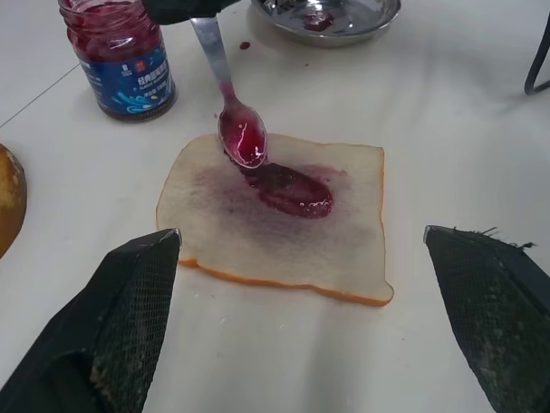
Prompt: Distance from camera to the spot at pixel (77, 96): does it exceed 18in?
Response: No

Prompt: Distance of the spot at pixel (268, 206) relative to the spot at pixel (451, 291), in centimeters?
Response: Best guess: 13.2cm.

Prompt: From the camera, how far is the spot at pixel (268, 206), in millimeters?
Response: The camera is 210mm from the spot at pixel (268, 206).

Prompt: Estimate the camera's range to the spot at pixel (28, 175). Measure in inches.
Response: The spot at pixel (28, 175) sits about 9.4in away.

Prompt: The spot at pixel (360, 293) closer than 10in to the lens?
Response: Yes

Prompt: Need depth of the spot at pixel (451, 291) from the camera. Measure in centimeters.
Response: Estimated at 8.8cm.

